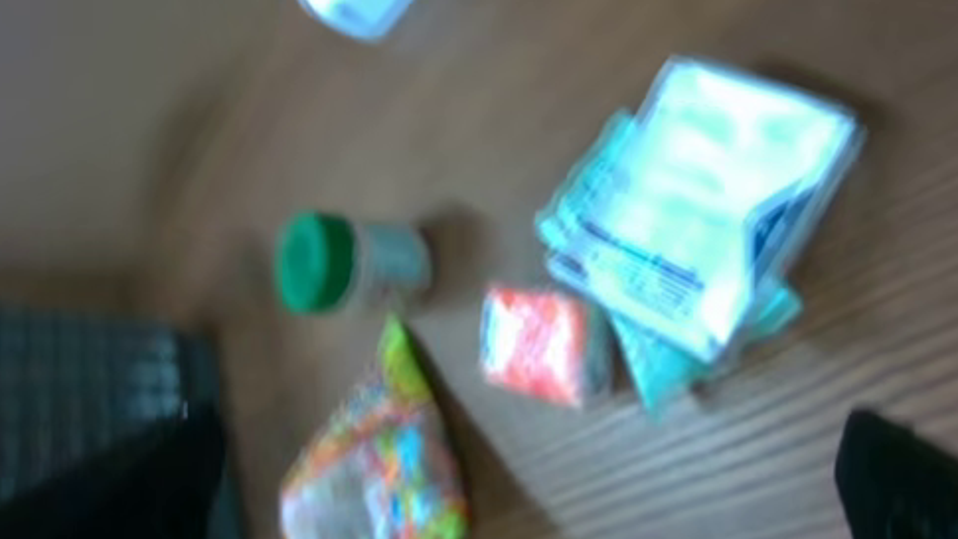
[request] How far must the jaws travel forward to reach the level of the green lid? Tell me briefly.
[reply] Around 27.0 cm forward.
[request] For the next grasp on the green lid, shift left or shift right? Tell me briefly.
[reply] My answer: left.
